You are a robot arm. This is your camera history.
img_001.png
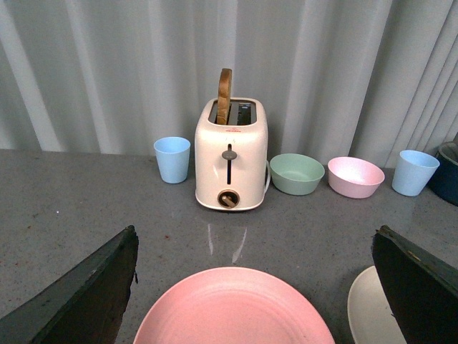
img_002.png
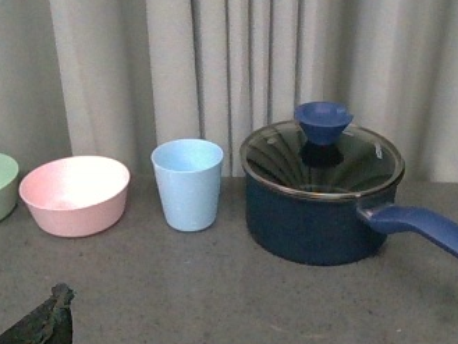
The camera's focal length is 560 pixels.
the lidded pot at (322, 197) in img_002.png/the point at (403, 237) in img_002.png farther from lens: the point at (403, 237) in img_002.png
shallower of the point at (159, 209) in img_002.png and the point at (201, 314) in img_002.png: the point at (201, 314) in img_002.png
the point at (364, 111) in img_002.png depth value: 686 millimetres
